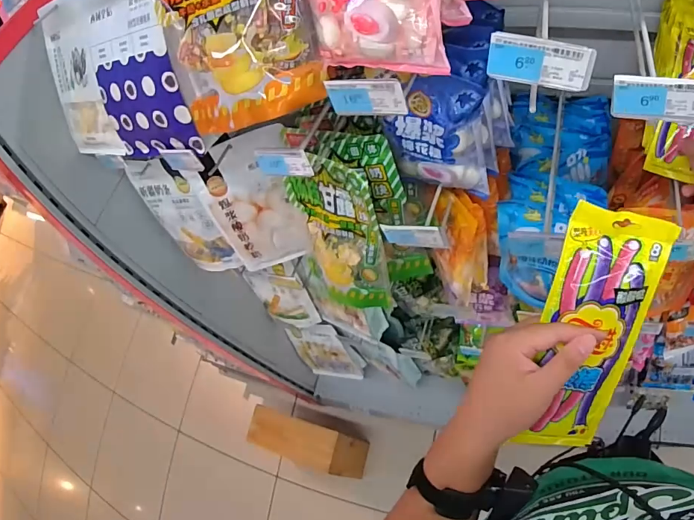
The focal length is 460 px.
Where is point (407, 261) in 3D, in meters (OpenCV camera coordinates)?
(0.094, 0.002, 0.717)

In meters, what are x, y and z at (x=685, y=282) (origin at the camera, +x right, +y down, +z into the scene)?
(0.509, 0.049, 0.563)

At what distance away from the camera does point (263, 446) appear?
5.392 feet

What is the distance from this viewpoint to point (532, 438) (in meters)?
0.398

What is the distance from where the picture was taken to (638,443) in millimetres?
534

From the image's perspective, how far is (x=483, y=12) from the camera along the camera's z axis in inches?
22.11

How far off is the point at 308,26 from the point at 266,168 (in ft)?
0.623

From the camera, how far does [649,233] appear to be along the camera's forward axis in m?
0.313

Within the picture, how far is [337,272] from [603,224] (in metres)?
0.460

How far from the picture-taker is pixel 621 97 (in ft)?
0.977

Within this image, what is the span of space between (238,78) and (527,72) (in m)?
0.309

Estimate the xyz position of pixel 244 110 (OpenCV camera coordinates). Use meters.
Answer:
(-0.124, -0.159, 0.492)

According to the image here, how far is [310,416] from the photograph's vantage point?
69.18 inches

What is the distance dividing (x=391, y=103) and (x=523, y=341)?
0.796ft

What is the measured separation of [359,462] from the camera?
5.005ft

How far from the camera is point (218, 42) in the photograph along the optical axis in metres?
0.448
